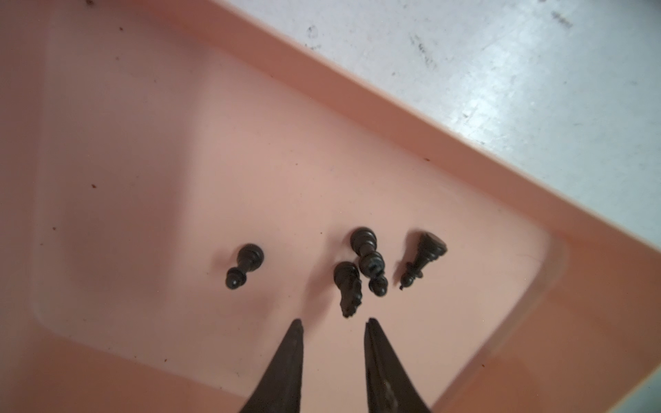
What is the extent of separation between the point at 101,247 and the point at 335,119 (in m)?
0.13

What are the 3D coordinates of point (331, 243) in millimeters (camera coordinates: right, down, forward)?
(-1, 19, 115)

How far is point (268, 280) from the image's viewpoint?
0.396 feet

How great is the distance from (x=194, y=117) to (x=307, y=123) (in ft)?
0.15

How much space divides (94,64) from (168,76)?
0.093ft

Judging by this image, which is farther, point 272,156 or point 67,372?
point 67,372

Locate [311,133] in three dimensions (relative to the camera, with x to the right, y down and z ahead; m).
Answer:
(-0.009, -0.028, 0.099)

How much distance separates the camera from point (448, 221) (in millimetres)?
112

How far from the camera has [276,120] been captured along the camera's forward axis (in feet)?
0.32

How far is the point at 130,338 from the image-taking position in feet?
0.43

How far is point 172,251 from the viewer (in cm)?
11.5

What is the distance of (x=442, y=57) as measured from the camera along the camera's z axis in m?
0.09

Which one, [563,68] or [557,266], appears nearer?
[563,68]

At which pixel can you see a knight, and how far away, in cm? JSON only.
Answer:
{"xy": [347, 287], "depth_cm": 10.9}

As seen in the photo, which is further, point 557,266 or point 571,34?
point 557,266

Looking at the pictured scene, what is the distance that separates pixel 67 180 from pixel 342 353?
6.30 inches

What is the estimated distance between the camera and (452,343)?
0.14m

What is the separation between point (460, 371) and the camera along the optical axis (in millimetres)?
144
